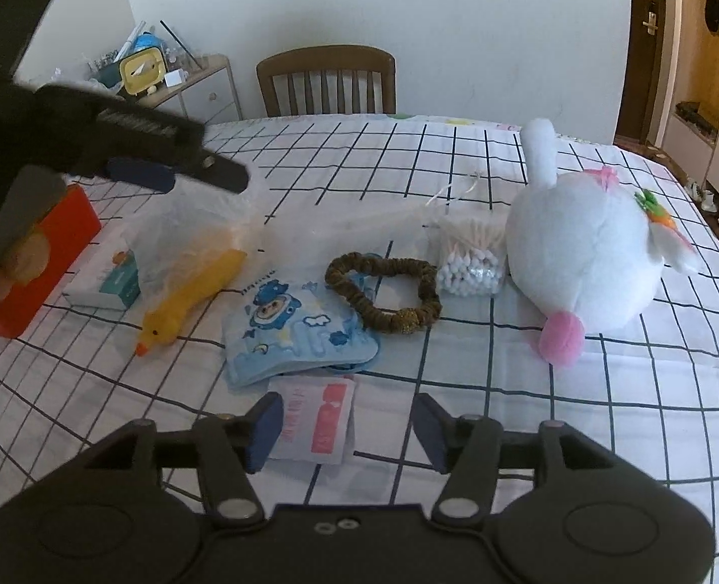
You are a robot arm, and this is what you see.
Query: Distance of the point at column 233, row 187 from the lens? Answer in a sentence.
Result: The camera sees the point at column 233, row 187 at a depth of 0.194 m.
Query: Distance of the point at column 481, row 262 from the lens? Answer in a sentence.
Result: The camera sees the point at column 481, row 262 at a depth of 0.228 m.
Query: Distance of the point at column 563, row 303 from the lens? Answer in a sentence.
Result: The camera sees the point at column 563, row 303 at a depth of 0.187 m.
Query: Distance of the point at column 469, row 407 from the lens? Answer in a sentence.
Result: The camera sees the point at column 469, row 407 at a depth of 0.185 m.
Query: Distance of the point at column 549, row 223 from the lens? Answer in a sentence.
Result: The camera sees the point at column 549, row 223 at a depth of 0.186 m.
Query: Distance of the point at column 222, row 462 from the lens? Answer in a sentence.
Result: The camera sees the point at column 222, row 462 at a depth of 0.067 m.
